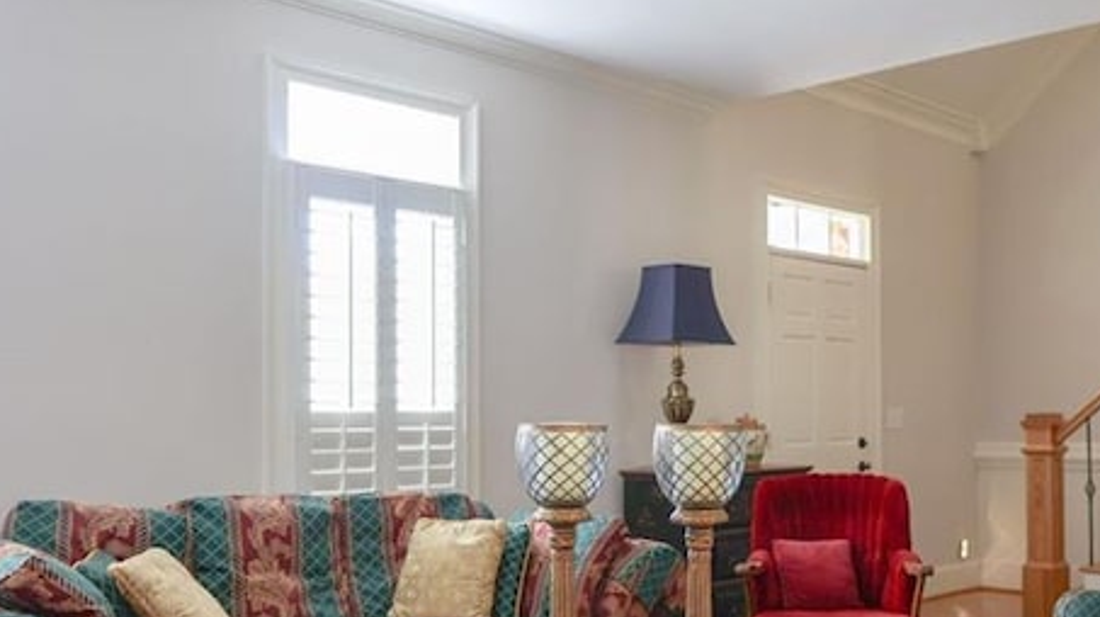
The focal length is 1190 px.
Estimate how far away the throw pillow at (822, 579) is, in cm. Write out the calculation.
Edge pixels: (775, 574), (856, 574)
Real size ≈ 31.4 cm
Size in pixels = 856 − 775 = 81 px
Depth = focal length × real size ÷ size in pixels = 1190 × 31.4 ÷ 81 = 461.3 cm
